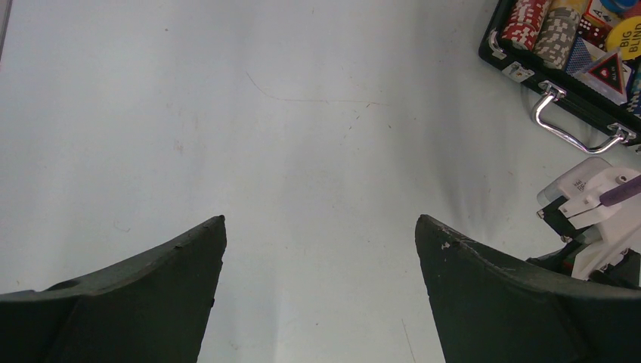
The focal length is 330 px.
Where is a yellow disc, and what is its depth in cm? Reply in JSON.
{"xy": [623, 37], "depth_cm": 40.0}
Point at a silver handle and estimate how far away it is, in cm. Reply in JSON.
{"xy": [552, 91], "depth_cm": 37.9}
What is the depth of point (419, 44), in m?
0.39
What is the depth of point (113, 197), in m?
0.31
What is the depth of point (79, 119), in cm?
31.2
